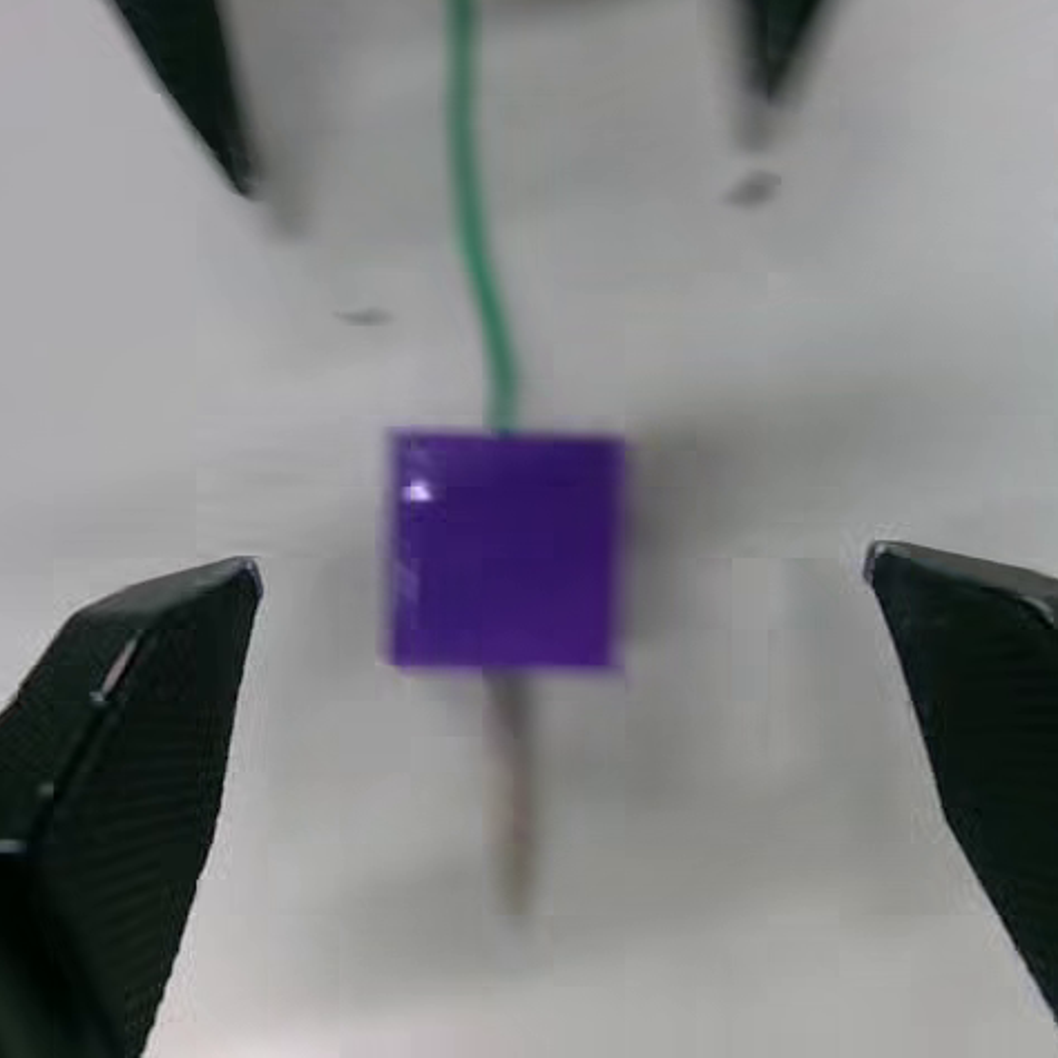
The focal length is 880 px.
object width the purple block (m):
0.026
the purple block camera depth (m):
0.103
